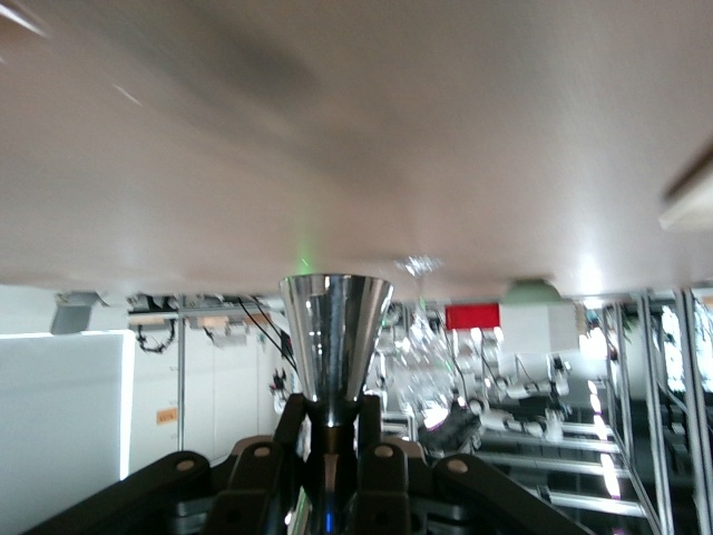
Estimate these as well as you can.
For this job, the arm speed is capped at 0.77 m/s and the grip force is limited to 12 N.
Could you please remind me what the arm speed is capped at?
0.77 m/s
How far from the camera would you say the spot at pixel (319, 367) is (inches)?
5.4 inches
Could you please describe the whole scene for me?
The view appears upside down, with a pale, smooth surface across the top and a dark gripper at the bottom holding a shiny, flared metal cup. Behind it are a clear stemmed glass, a red block-like object, a white box-like object and a rounded green item. The background looks like a workshop or lab, with metal framing, cables and white panels.
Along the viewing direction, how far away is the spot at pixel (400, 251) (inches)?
18.6 inches
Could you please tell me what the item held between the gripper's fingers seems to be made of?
Shiny, polished metal
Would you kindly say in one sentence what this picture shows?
A dark gripper holds a shiny metal cup near a pale surface in an upside-down view of a cluttered workshop or lab.
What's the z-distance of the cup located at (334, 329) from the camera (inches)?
5.3 inches
